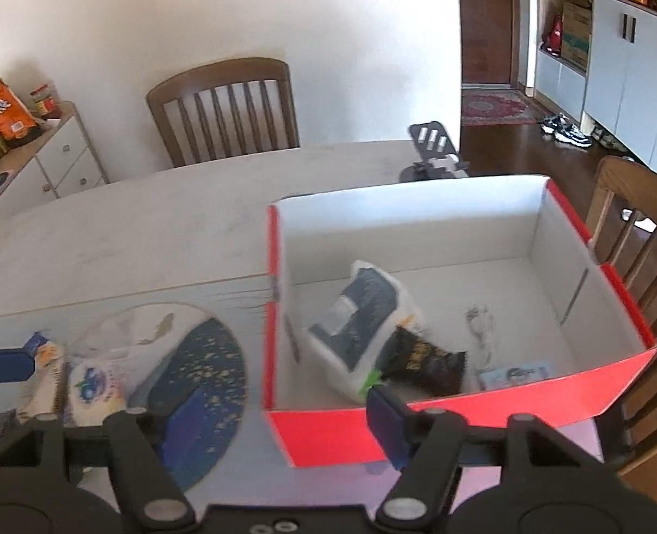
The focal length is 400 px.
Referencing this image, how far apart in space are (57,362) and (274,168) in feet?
1.424

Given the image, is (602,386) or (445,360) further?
(445,360)

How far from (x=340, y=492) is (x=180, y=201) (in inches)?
19.21

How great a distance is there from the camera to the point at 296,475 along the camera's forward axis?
294mm

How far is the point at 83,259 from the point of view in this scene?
53.1cm

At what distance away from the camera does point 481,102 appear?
257.2 cm

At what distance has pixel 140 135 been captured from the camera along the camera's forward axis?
1.260 m

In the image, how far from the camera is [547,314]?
0.378m

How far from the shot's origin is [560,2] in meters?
2.018

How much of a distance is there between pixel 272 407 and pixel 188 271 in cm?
30.2

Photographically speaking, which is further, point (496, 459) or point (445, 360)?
point (445, 360)

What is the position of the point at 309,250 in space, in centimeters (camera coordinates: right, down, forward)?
(-1.9, -1.6, 41.0)

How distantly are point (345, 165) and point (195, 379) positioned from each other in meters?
0.397

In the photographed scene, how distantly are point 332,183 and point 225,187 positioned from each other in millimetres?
168

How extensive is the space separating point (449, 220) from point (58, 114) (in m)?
1.307

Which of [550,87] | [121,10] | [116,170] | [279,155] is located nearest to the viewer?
[279,155]

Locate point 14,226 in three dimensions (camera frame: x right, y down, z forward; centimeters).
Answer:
(-64.1, -9.9, 65.4)

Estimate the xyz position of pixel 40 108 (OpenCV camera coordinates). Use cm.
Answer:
(-92.0, -54.7, 101.0)

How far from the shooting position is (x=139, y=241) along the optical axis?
541 mm

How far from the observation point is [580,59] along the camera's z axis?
194.3 cm

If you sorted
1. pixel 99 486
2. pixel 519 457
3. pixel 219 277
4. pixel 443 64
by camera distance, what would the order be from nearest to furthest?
pixel 519 457 → pixel 99 486 → pixel 219 277 → pixel 443 64

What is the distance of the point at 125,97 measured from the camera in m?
1.152

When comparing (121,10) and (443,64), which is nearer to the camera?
(121,10)
